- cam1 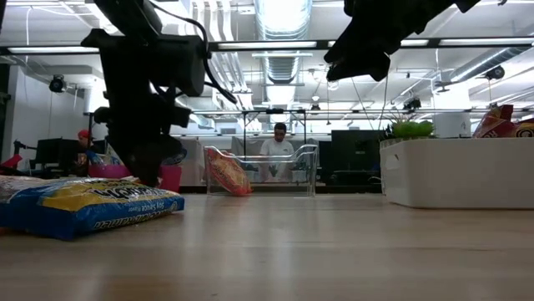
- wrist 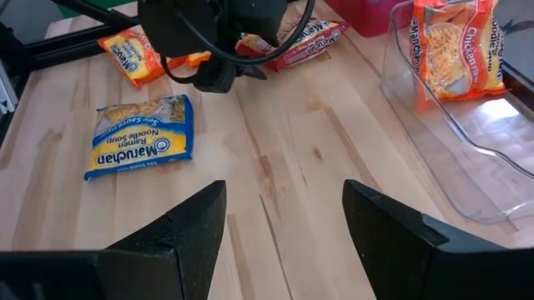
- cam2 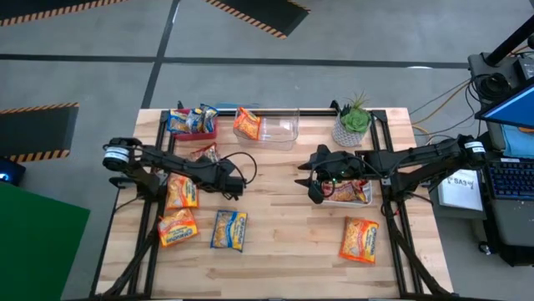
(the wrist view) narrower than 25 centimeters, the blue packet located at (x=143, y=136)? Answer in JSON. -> {"result": true}
